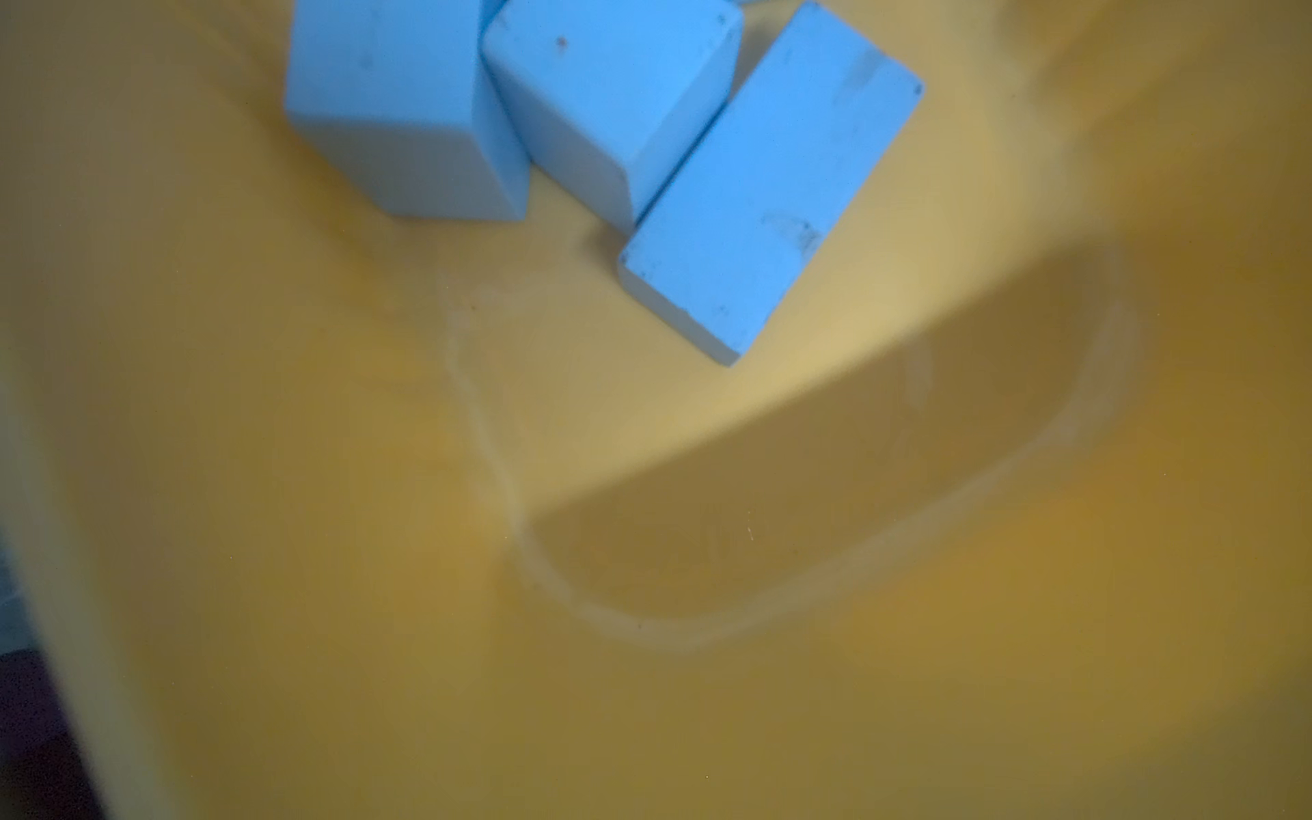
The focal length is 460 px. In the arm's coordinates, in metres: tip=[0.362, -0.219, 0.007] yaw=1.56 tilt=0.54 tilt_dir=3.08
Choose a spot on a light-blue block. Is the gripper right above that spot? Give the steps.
Light-blue block: pixel (740, 220)
Spot straight below the gripper: (652, 673)
Offset right in the picture ≈ 0.016 m
Offset up in the picture ≈ 0.083 m
Picture right, in the arm's axes = (cos(yaw), sin(yaw)) = (cos(1.56), sin(1.56)) = (0.011, 1.000)
Picture up, in the arm's axes = (-sin(yaw), cos(yaw)) = (-1.000, 0.011)
Move = offset right × picture right + offset up × picture up = 0.016 × (0.011, 1.000) + 0.083 × (-1.000, 0.011) = (-0.083, 0.017) m
New position = tip + move = (0.362, -0.219) + (-0.083, 0.017) = (0.279, -0.202) m
Length of the move = √((-0.083)² + 0.017²) = 0.085 m
Lined up (within 0.02 m)? 0.085 ≥ 0.02, so no
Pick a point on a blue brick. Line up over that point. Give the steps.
Blue brick: pixel (612, 75)
Spot straight below the gripper: (652, 673)
Offset right in the picture ≈ -0.007 m
Offset up in the picture ≈ 0.097 m
Picture right, in the arm's axes = (cos(yaw), sin(yaw)) = (cos(1.56), sin(1.56)) = (0.011, 1.000)
Picture up, in the arm's axes = (-sin(yaw), cos(yaw)) = (-1.000, 0.011)
Move = offset right × picture right + offset up × picture up = -0.007 × (0.011, 1.000) + 0.097 × (-1.000, 0.011) = (-0.097, -0.006) m
New position = tip + move = (0.362, -0.219) + (-0.097, -0.006) = (0.265, -0.225) m
Length of the move = √((-0.097)² + (-0.006)²) = 0.097 m
Already lined up (within 0.02 m)? 0.097 ≥ 0.02, so no
